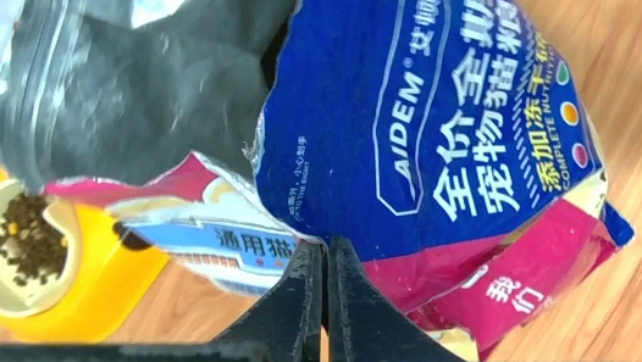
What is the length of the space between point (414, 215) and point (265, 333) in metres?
0.086

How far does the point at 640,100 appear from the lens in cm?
38.8

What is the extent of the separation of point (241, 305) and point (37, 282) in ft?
0.672

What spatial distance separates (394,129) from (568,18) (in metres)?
0.326

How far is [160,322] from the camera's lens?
493 mm

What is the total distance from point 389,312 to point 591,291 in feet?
1.163

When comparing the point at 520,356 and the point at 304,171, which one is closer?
the point at 304,171

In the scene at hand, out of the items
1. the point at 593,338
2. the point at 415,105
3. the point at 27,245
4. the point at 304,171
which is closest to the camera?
the point at 304,171

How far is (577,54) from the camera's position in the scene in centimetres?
40.4

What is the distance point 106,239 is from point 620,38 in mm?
453

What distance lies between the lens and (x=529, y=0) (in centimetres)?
41.9

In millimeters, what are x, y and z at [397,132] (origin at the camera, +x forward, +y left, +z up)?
(156, -23, 14)

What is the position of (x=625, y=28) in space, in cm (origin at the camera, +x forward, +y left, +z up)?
(39.5, -23.2, 11.6)

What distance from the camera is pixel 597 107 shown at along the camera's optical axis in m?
0.396

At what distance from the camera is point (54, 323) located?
1.584 ft

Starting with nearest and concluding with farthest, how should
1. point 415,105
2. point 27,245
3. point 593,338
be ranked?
point 415,105
point 593,338
point 27,245

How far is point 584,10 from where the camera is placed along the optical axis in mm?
406

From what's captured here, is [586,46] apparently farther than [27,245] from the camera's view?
No

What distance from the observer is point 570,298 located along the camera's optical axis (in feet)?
1.277

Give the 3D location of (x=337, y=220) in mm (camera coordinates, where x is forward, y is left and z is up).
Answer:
(142, -4, -10)

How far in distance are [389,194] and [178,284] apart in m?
0.381

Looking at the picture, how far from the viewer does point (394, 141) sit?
0.511 ft

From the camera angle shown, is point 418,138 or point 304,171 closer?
point 304,171
